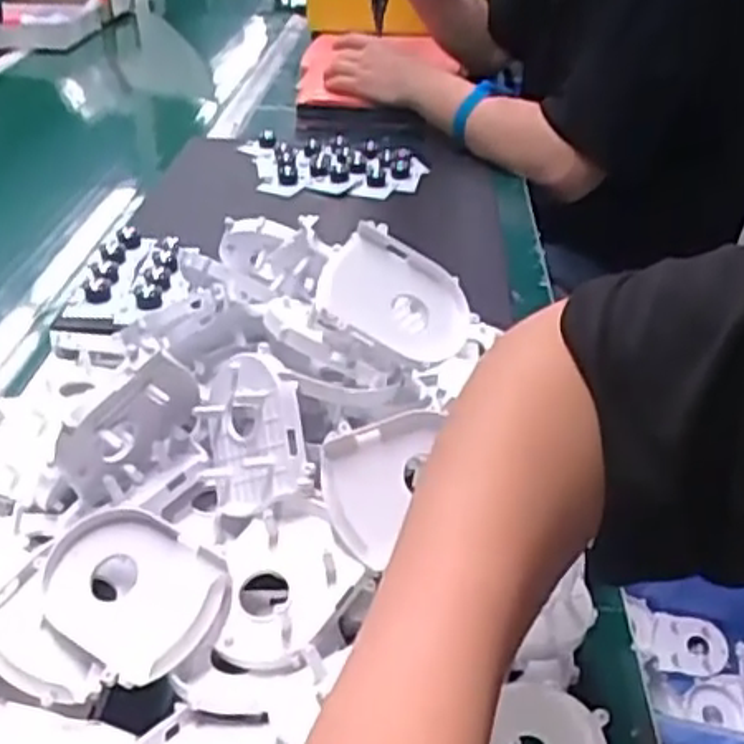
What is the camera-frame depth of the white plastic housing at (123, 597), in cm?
43.5
